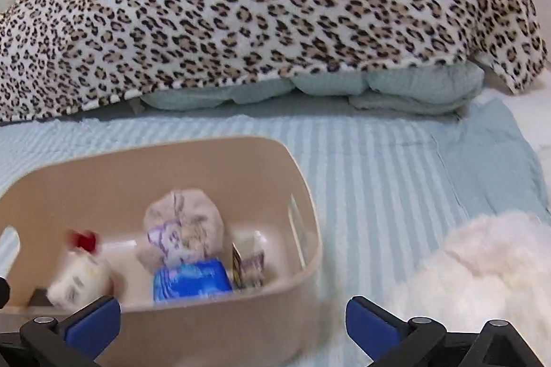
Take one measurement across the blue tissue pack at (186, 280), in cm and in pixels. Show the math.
Actual size ~ 6.6 cm
Edges: (153, 285), (226, 275)
Apparent size = sqrt((226 - 153)**2 + (285 - 275)**2) = 74 px
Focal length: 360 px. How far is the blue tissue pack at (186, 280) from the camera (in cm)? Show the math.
Depth = focal length * actual size / apparent size = 360 * 6.6 / 74 = 32.1 cm
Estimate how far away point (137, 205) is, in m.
0.377
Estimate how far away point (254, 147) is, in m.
0.343
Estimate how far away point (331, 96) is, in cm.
68.5
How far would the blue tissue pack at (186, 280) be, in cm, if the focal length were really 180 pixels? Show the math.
Depth = focal length * actual size / apparent size = 180 * 6.6 / 74 = 16.1 cm
